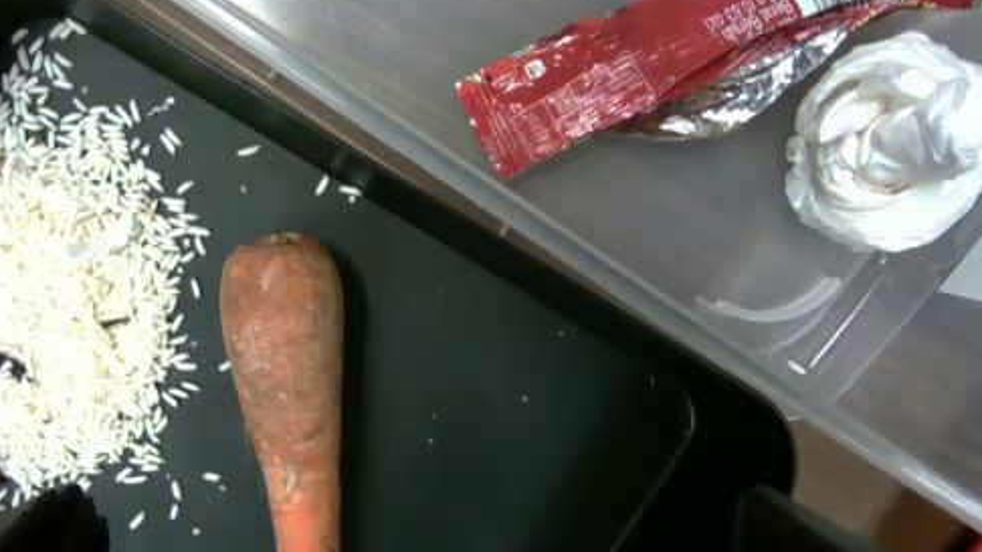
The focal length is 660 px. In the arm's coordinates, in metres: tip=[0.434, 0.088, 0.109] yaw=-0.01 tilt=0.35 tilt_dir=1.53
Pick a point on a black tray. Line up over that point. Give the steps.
Black tray: at (538, 427)
Where the gripper would land: (410, 356)
Gap right in the picture ≈ 0.042 m
Gap up in the picture ≈ -0.024 m
Picture right, in the arm's axes = (cos(yaw), sin(yaw)) = (cos(-0.01), sin(-0.01)) = (1.000, -0.010)
Picture up, in the arm's axes = (-sin(yaw), cos(yaw)) = (0.010, 1.000)
Move = gap right × picture right + gap up × picture up = 0.042 × (1.000, -0.010) + (-0.024) × (0.010, 1.000) = (0.042, -0.024) m
New position = tip + move = (0.434, 0.088) + (0.042, -0.024) = (0.476, 0.064) m
Length of the move = √(0.042² + (-0.024)²) = 0.048 m
Lined up before moving (within 0.02 m)? 0.048 ≥ 0.02, so no
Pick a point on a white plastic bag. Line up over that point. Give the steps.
White plastic bag: at (896, 140)
Where the gripper would land: (410, 356)
Gap right in the picture ≈ 0.119 m
Gap up in the picture ≈ 0.064 m
Picture right, in the arm's axes = (cos(yaw), sin(yaw)) = (cos(-0.01), sin(-0.01)) = (1.000, -0.010)
Picture up, in the arm's axes = (-sin(yaw), cos(yaw)) = (0.010, 1.000)
Move = gap right × picture right + gap up × picture up = 0.119 × (1.000, -0.010) + 0.064 × (0.010, 1.000) = (0.120, 0.063) m
New position = tip + move = (0.434, 0.088) + (0.120, 0.063) = (0.554, 0.151) m
Length of the move = √(0.120² + 0.063²) = 0.136 m
Lined up before moving (within 0.02 m)? 0.136 ≥ 0.02, so no
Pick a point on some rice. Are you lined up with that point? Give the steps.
Rice: at (13, 346)
Where the gripper would land: (410, 356)
Gap right in the picture ≈ -0.124 m
Gap up in the picture ≈ 0.003 m
Picture right, in the arm's axes = (cos(yaw), sin(yaw)) = (cos(-0.01), sin(-0.01)) = (1.000, -0.010)
Picture up, in the arm's axes = (-sin(yaw), cos(yaw)) = (0.010, 1.000)
Move = gap right × picture right + gap up × picture up = -0.124 × (1.000, -0.010) + 0.003 × (0.010, 1.000) = (-0.124, 0.004) m
New position = tip + move = (0.434, 0.088) + (-0.124, 0.004) = (0.310, 0.092) m
Length of the move = √((-0.124)² + 0.004²) = 0.124 m
Lined up (within 0.02 m)? 0.124 ≥ 0.02, so no
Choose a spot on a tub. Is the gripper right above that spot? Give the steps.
Tub: at (376, 3)
Where the gripper would land: (410, 356)
Gap right in the picture ≈ -0.011 m
Gap up in the picture ≈ 0.107 m
Picture right, in the arm's axes = (cos(yaw), sin(yaw)) = (cos(-0.01), sin(-0.01)) = (1.000, -0.010)
Picture up, in the arm's axes = (-sin(yaw), cos(yaw)) = (0.010, 1.000)
Move = gap right × picture right + gap up × picture up = -0.011 × (1.000, -0.010) + 0.107 × (0.010, 1.000) = (-0.010, 0.107) m
New position = tip + move = (0.434, 0.088) + (-0.010, 0.107) = (0.424, 0.195) m
Length of the move = √((-0.010)² + 0.107²) = 0.107 m
Lined up (within 0.02 m)? 0.107 ≥ 0.02, so no
